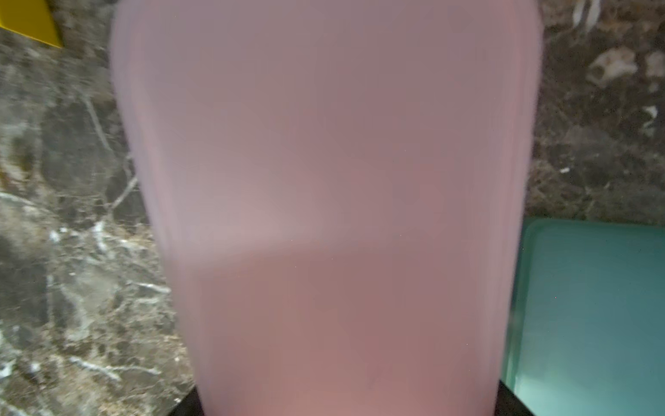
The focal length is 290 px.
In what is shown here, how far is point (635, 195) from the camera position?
11.3 centimetres

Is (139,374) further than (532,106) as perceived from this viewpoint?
Yes

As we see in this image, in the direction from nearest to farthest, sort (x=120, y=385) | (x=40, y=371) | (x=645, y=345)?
(x=645, y=345) → (x=120, y=385) → (x=40, y=371)

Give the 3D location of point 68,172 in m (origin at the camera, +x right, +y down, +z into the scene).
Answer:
(-0.178, -0.022, 0.206)

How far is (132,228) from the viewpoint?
19.4 centimetres

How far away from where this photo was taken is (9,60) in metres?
0.212

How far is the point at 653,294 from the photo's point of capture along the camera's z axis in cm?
9.6

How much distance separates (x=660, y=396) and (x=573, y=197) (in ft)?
0.243

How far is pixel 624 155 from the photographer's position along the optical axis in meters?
0.114

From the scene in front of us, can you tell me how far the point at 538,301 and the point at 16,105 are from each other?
0.332 metres

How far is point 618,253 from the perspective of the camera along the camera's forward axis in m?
0.098

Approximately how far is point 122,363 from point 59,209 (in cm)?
11.0

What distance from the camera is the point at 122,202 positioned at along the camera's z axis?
7.67 inches

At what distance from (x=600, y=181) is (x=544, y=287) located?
5.1 centimetres

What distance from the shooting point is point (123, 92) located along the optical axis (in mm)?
185

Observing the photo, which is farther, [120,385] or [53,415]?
[53,415]

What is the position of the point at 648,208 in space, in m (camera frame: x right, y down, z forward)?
(0.131, 0.000, 0.113)

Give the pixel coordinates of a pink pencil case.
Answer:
(332, 175)
